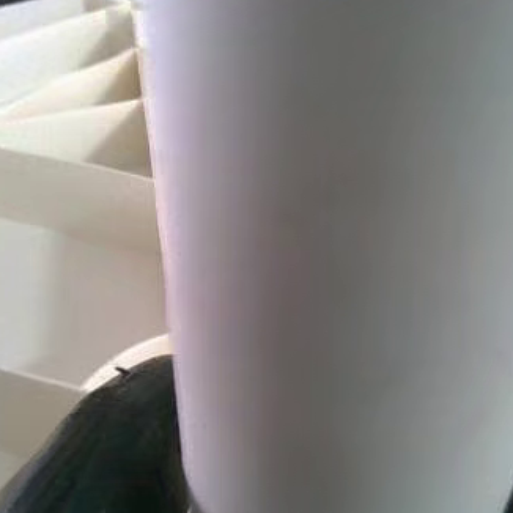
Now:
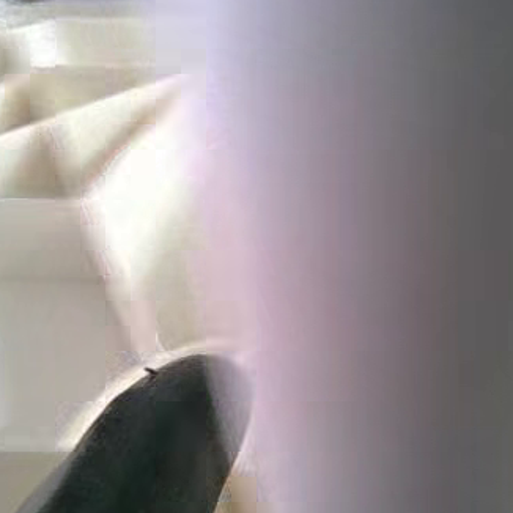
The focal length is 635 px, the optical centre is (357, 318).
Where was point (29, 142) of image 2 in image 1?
[130, 116]
